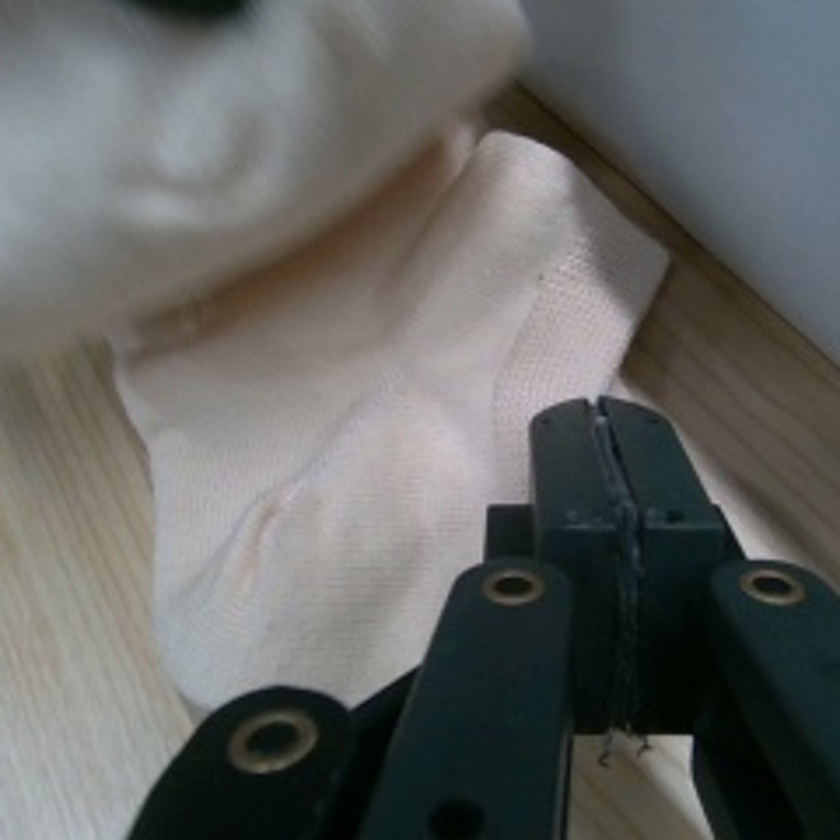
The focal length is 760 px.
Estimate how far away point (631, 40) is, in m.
0.122
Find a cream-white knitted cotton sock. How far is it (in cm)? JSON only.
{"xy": [334, 411], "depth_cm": 13.1}
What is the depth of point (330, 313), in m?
0.141
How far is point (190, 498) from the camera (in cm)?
12.5
